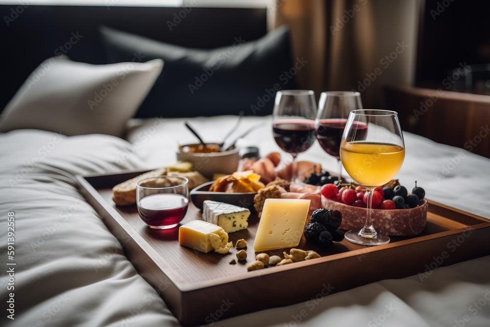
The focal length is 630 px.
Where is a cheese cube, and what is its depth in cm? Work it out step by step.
Pixel: (281, 223)
Opposite edges: (257, 251), (303, 199)
Span in the image = sqrt((303 - 257)^2 + (251 - 199)^2) = 69 px
Actual span: about 9.6 cm
Distance from the camera = focal length * actual span / span in the image = 630 * 9.6 / 69 = 87.7 cm
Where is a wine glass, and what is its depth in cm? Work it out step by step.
Pixel: (371, 160)
Opposite edges: (366, 244), (374, 110)
Span in the image = sqrt((374 - 366)^2 + (244 - 110)^2) = 134 px
Actual span: about 18.6 cm
Distance from the camera = focal length * actual span / span in the image = 630 * 18.6 / 134 = 87.4 cm
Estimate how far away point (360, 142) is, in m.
0.873
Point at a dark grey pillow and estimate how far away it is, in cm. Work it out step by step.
Pixel: (210, 74)
Opposite edges: (109, 62), (295, 79)
Span in the image = sqrt((295 - 109)^2 + (79 - 62)^2) = 187 px
Actual span: about 60.0 cm
Distance from the camera = focal length * actual span / span in the image = 630 * 60.0 / 187 = 202.1 cm
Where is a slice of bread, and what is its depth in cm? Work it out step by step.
Pixel: (130, 188)
Opposite edges: (113, 200), (164, 168)
Span in the image = sqrt((164 - 113)^2 + (200 - 168)^2) = 60 px
Actual span: about 10.0 cm
Distance from the camera = focal length * actual span / span in the image = 630 * 10.0 / 60 = 105.0 cm
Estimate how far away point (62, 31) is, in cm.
208.7
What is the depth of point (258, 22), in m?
2.350
